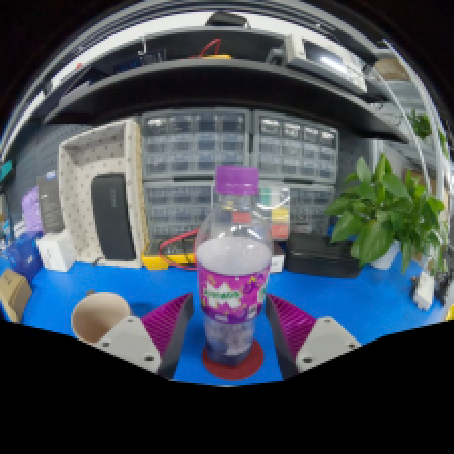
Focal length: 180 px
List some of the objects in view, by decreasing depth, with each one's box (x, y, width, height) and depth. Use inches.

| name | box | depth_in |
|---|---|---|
| clear plastic drawer cabinet | [286, 184, 48, 51] | 19.1 |
| clear plastic drawer cabinet | [144, 180, 69, 75] | 17.6 |
| clear plastic drawer cabinet | [251, 111, 87, 73] | 16.4 |
| clear plastic drawer cabinet | [142, 107, 109, 73] | 15.4 |
| small white box | [270, 243, 14, 31] | 15.0 |
| black case | [284, 233, 77, 45] | 14.3 |
| black speaker | [91, 174, 45, 87] | 12.6 |
| dark red coaster | [203, 340, 60, 41] | 7.3 |

